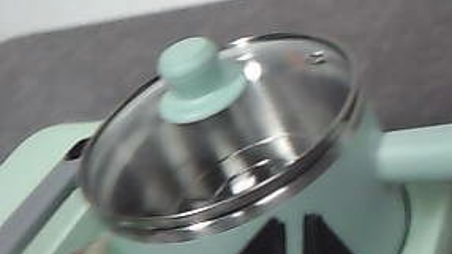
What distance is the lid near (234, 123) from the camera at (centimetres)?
36.8 centimetres
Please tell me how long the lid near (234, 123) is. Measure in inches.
5.8 inches
